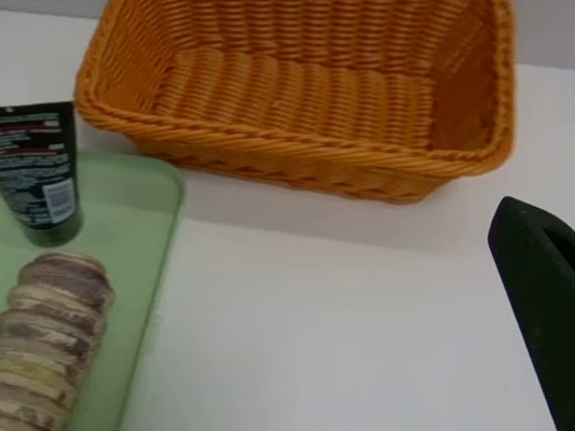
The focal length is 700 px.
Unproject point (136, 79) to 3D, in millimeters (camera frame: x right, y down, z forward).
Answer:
(-119, -107, 541)

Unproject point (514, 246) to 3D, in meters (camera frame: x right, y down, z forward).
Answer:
(0.035, 0.005, 0.120)

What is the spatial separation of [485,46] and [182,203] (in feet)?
0.789

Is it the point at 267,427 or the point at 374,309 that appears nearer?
the point at 267,427

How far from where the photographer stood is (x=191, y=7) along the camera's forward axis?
0.587 metres

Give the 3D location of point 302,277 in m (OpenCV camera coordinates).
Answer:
(0.009, 0.044, 0.500)

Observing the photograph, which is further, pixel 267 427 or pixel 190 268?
pixel 190 268

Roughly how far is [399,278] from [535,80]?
0.746ft

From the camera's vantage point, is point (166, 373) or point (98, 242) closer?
point (166, 373)

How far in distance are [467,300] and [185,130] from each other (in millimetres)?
222

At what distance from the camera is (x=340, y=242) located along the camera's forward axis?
0.519 metres

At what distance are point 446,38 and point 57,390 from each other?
1.289 feet

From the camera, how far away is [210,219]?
0.522 m

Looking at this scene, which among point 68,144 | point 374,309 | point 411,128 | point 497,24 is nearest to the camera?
point 68,144

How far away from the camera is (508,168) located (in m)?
0.568

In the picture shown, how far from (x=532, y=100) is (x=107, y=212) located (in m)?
0.351

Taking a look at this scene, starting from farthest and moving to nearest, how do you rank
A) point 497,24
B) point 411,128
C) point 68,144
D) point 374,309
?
point 411,128 → point 497,24 → point 374,309 → point 68,144

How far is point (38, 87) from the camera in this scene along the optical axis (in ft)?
1.930

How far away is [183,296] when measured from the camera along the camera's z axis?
1.588 ft

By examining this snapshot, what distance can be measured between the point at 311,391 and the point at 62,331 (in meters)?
0.164

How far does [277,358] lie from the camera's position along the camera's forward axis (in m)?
0.465

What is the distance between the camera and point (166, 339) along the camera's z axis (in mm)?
465

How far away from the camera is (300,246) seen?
20.29 inches
